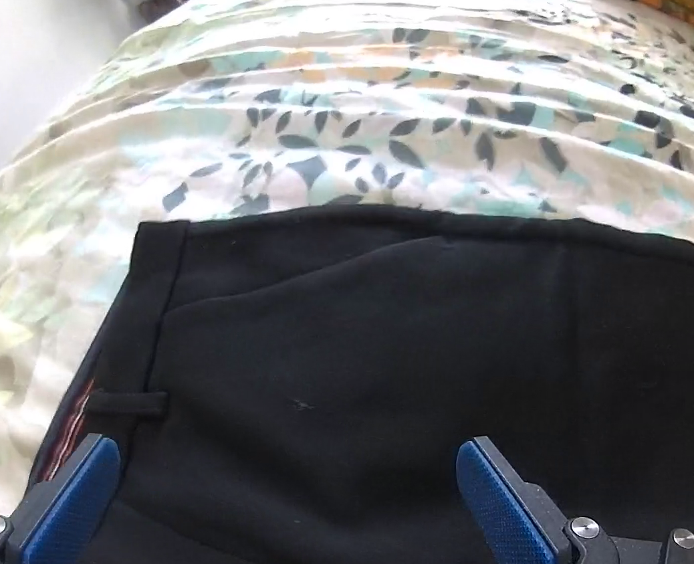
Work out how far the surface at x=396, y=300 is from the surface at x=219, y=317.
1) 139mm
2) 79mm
2
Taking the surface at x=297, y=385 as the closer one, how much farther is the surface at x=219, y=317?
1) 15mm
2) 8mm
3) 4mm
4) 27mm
4
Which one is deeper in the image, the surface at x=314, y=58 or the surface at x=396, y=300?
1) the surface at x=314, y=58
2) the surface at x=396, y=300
1
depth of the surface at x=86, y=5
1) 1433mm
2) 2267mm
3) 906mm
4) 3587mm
1
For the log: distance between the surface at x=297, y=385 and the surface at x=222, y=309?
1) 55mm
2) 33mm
1
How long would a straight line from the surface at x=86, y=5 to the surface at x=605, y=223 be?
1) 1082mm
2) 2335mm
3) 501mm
2
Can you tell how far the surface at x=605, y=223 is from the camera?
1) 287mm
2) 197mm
2
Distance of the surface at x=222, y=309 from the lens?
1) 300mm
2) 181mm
2
